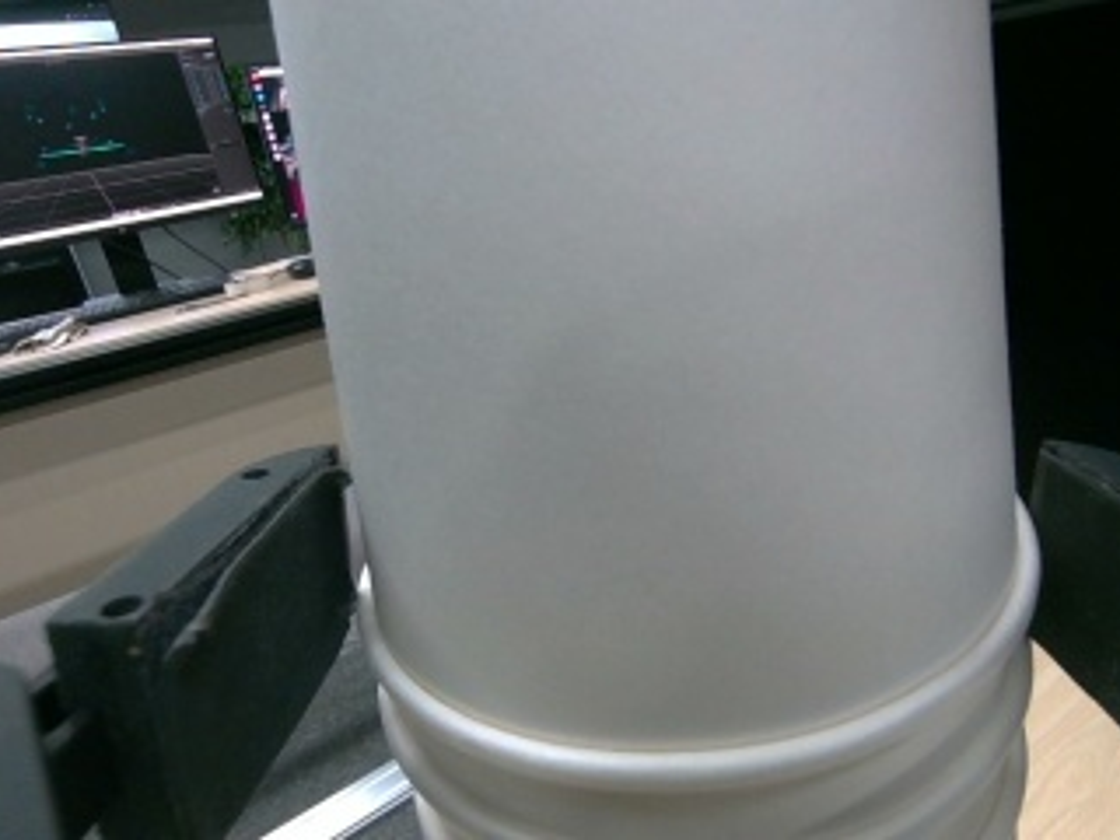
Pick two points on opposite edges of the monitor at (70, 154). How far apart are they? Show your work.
Real span ≈ 35.7 cm
Endpoints: (56, 49), (83, 239)
Span in the image = √((83 − 56)² + (239 − 49)²) = 192 px
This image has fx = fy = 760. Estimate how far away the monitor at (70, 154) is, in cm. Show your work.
Depth = focal length × real span / span in the image = 760 × 35.7 / 192 = 141.3 cm
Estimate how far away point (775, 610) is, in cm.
5.6
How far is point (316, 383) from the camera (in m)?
1.383
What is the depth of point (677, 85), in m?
0.047
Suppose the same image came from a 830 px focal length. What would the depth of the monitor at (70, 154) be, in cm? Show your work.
Depth = focal length × real span / span in the image = 830 × 35.7 / 192 = 154.3 cm
